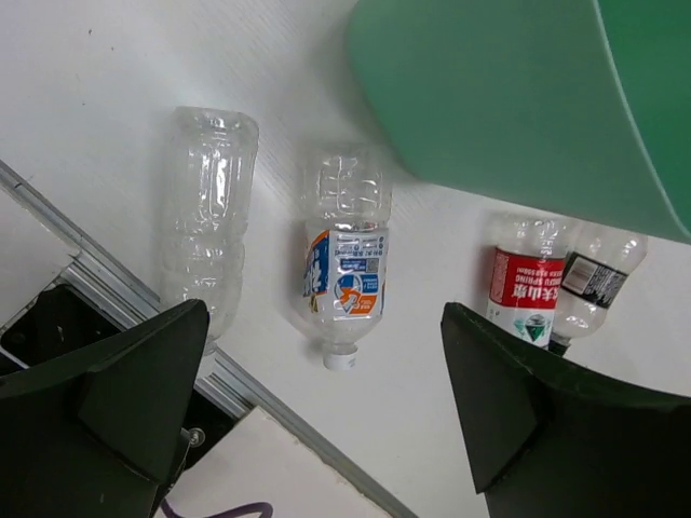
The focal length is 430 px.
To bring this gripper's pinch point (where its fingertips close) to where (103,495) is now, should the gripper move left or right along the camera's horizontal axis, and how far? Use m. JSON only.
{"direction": "left", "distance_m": 0.043}

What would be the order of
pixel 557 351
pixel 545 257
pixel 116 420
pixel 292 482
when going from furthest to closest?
pixel 557 351, pixel 292 482, pixel 545 257, pixel 116 420

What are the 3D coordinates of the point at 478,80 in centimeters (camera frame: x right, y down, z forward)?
(6.8, -8.8, 20.3)

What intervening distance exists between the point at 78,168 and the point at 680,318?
2.266 feet

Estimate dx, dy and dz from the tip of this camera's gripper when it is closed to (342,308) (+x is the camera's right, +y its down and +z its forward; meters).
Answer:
(0.010, 0.020, 0.194)

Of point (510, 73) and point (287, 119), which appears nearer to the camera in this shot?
point (510, 73)

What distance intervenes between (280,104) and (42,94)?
6.90 inches

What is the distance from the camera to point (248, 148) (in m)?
0.323

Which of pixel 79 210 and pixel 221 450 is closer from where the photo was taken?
pixel 79 210

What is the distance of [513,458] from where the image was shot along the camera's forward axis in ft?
0.291

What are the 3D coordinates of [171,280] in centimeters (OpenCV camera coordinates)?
(-12.9, 1.3, 32.9)

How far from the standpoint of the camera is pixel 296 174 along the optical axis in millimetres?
370

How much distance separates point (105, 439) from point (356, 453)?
408 mm

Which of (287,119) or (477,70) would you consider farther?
(287,119)

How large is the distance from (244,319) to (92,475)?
0.308 meters

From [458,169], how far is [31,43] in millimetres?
316

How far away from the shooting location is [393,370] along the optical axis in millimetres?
441

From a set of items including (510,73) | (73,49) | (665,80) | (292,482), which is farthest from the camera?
(292,482)

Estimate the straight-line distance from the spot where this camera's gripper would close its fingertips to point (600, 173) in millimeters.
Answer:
127

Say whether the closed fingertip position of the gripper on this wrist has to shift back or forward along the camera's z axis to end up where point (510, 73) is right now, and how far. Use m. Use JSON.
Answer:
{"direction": "forward", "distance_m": 0.032}

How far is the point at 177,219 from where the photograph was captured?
1.075ft

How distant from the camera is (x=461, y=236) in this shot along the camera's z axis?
0.427 metres

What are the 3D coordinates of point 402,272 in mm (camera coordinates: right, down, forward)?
(64, 9, 418)

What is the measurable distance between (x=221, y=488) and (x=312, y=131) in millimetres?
352

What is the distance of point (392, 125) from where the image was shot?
13.72 inches

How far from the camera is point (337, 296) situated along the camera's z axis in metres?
0.340

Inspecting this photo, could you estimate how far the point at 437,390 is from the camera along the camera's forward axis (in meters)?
0.461
